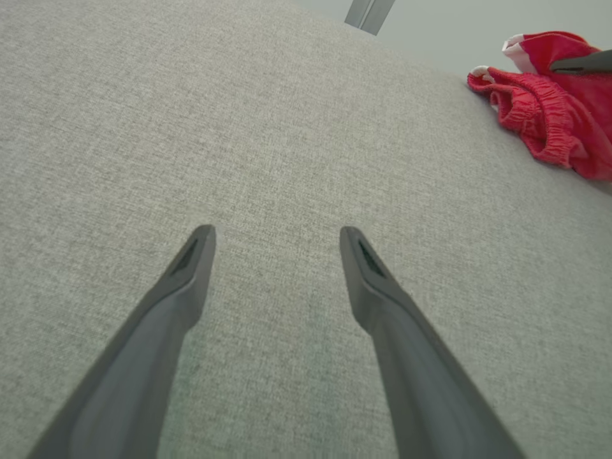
[request] Which is closer to where the photo was taken from, point [485, 344] or point [215, 422]?
[reply] Comparing how far point [485, 344] and point [215, 422] are from the camera, the nearer is point [215, 422].
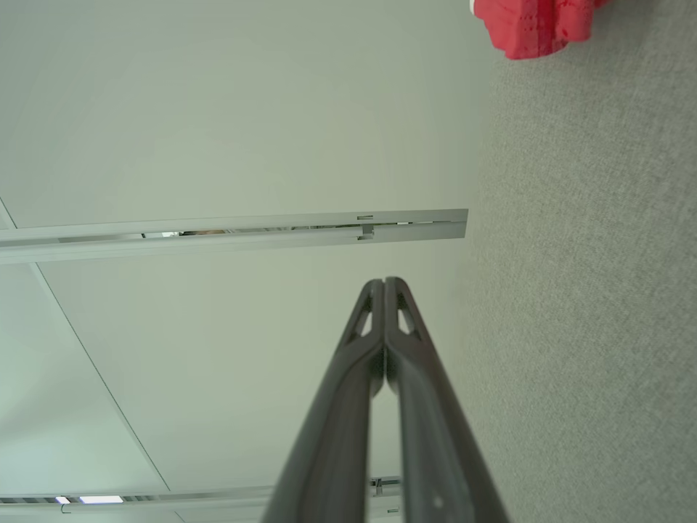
[request] Which is closer to where the photo was taken from, point [382, 67] or point [99, 211]?
[reply] Comparing how far point [382, 67] and point [99, 211] are from the camera, the nearer is point [382, 67].
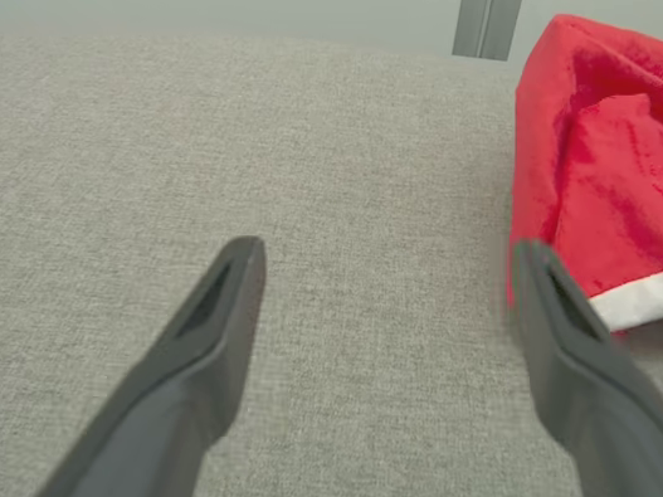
[request] Which is closer to where the photo was taken from, point [68, 3] or point [300, 181]?
[reply] Comparing how far point [68, 3] and point [300, 181] are from the camera, the nearer is point [300, 181].
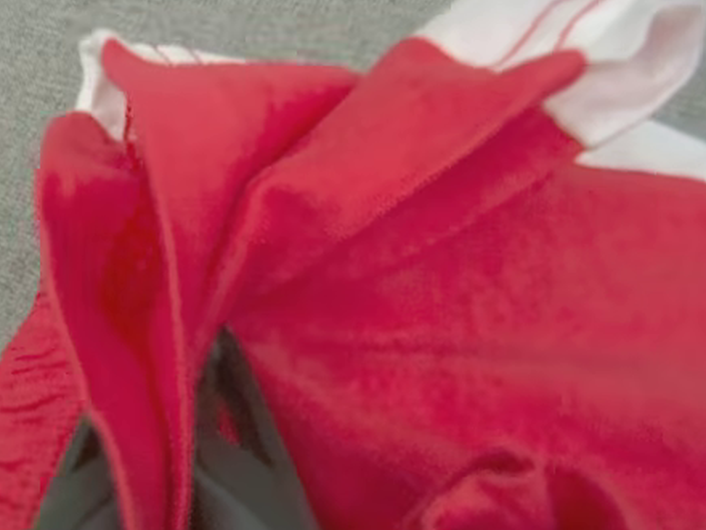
[request] Which is closer to where the photo was taken from, point [536, 270] or point [241, 32]?
[reply] Comparing how far point [536, 270] and point [241, 32] are from the camera, the nearer is point [536, 270].
